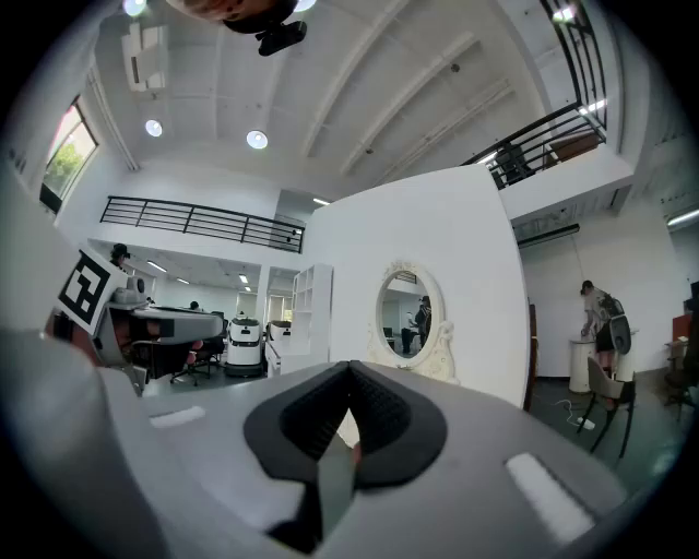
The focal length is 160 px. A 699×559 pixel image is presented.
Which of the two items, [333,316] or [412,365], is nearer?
[412,365]

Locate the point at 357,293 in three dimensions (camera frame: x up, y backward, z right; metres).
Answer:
(-0.142, -1.579, 0.090)

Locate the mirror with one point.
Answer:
(406, 313)

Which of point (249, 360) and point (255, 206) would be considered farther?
point (255, 206)

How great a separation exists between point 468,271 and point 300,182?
16.836 ft

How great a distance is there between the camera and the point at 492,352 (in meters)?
0.562

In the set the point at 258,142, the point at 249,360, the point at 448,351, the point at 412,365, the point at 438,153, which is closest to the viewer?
the point at 448,351

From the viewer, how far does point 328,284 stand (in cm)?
217.1

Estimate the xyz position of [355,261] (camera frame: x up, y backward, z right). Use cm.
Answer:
(17.3, -165.4, 7.3)

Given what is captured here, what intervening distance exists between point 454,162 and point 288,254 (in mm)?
5565

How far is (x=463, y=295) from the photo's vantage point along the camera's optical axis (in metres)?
0.728

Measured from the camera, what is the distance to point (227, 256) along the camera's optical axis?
3.326 meters

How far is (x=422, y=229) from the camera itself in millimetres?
1009

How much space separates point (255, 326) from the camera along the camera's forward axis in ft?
9.461

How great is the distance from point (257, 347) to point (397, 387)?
3506 millimetres

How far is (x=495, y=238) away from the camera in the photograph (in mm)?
630

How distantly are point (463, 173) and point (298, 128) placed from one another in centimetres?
474.5

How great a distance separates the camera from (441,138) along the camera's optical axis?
11.447 feet
